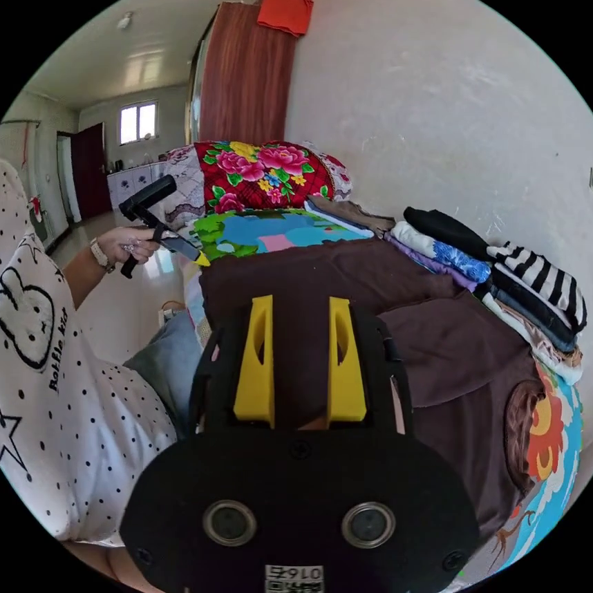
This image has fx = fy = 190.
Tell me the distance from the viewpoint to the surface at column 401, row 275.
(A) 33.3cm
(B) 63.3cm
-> B
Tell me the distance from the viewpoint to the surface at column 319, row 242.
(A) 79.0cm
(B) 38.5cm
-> A
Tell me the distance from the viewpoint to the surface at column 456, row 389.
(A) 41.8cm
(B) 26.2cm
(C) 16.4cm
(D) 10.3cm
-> B
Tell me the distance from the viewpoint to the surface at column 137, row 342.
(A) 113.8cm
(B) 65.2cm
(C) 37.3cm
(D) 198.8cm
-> A
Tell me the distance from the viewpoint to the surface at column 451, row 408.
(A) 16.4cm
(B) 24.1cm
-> B
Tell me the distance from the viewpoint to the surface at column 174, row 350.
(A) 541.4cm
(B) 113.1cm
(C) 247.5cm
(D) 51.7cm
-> D
